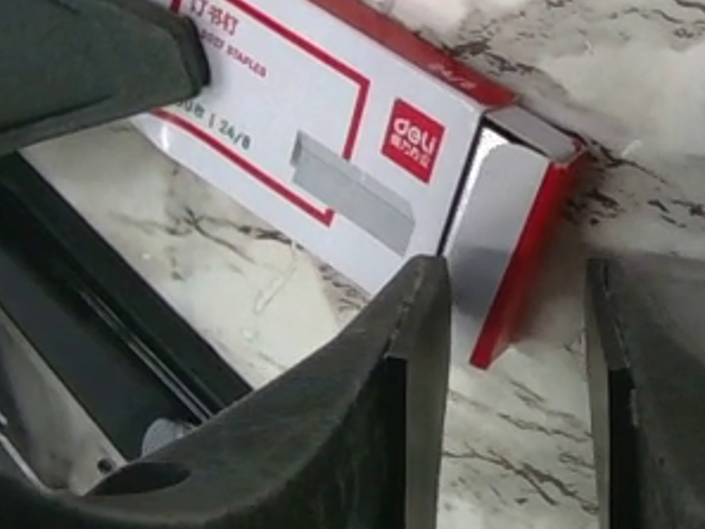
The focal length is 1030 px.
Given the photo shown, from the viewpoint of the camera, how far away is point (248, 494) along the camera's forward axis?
0.07 metres

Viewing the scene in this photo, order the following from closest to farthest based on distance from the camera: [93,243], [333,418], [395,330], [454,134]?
[333,418], [395,330], [454,134], [93,243]

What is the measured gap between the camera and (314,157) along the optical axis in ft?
0.55

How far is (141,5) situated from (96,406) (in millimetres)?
85

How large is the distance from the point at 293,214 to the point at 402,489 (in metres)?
0.08

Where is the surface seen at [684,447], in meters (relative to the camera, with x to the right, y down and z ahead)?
(0.025, 0.014, 0.077)

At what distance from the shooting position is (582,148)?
0.474ft

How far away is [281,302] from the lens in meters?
0.20

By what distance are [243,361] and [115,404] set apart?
0.03 meters

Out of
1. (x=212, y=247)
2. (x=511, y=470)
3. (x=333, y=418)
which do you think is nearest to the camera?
(x=333, y=418)

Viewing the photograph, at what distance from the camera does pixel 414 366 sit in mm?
113

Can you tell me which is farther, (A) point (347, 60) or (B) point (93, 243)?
(B) point (93, 243)

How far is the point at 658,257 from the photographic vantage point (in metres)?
0.14

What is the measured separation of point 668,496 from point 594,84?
8.8cm

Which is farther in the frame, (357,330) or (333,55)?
(333,55)

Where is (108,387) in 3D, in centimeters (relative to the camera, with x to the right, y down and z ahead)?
(-4.7, 2.4, 22.1)

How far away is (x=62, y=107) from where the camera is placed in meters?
0.18

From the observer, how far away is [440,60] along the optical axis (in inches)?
6.10

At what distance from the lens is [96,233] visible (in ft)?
0.77

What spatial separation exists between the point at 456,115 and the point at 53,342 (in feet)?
0.38

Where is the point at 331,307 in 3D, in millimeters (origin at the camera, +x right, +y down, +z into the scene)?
(-3, 7, 193)

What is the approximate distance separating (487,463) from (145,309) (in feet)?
0.27

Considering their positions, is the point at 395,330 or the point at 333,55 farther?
the point at 333,55
